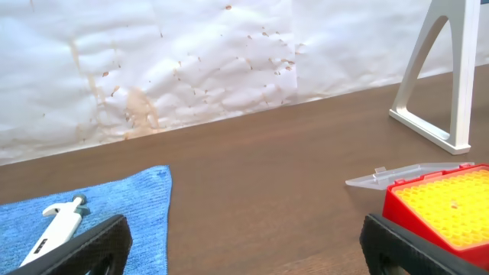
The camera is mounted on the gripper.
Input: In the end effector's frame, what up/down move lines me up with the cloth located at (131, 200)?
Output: The up/down offset of the cloth located at (131, 200) from the tool axis, in the gripper's own frame, is 186 millimeters down.
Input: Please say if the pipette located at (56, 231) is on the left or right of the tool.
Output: The pipette located at (56, 231)? left.
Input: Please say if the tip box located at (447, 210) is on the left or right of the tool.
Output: The tip box located at (447, 210)? right.
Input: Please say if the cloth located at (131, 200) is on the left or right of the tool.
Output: The cloth located at (131, 200)? left.
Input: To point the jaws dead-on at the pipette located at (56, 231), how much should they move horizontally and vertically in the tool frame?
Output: Go 249 millimeters to the left and 176 millimeters down.
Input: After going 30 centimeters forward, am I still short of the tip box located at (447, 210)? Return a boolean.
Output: false
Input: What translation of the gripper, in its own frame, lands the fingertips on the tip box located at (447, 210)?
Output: In the tool frame, the offset from the fingertips to the tip box located at (447, 210) is 190 millimeters to the right, 90 millimeters down and 120 millimeters forward.
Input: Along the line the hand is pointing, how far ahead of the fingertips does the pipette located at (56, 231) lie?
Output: 145 millimeters or so.
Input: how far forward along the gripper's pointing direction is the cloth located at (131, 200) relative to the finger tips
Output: The cloth located at (131, 200): 221 millimeters.
